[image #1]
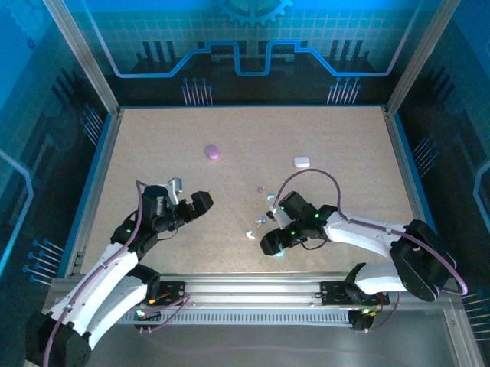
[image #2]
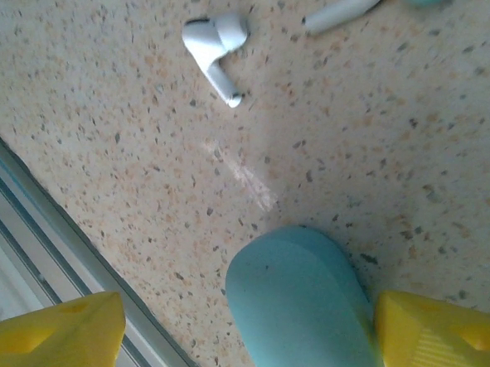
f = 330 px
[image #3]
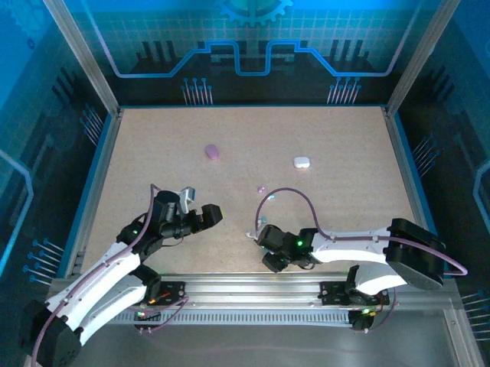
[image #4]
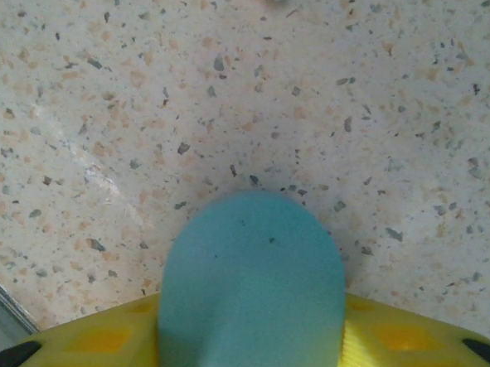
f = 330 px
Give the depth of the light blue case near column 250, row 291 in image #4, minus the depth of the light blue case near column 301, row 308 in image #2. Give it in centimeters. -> -2.2 cm
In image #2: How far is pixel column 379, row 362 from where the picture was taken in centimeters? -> 8.7 cm
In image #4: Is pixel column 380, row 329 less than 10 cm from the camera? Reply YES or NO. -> YES
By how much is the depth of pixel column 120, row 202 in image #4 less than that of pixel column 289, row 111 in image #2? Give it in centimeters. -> 2.2 cm
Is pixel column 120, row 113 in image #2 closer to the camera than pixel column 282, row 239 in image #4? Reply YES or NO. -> NO
